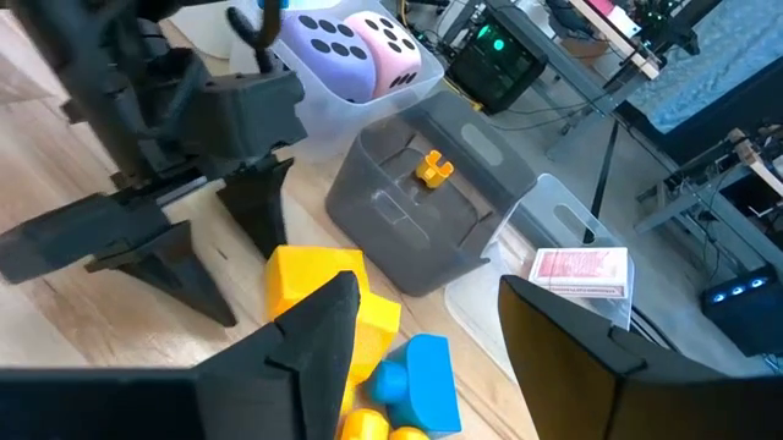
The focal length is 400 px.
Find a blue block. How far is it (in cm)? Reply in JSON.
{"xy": [409, 385], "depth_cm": 25.7}
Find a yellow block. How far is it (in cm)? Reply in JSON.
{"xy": [302, 267], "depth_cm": 22.8}
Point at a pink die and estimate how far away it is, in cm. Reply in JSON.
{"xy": [395, 53], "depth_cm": 39.4}
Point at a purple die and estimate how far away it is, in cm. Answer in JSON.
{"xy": [322, 40], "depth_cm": 32.7}
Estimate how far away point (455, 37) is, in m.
3.053
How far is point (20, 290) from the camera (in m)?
0.202
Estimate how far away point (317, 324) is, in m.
0.074
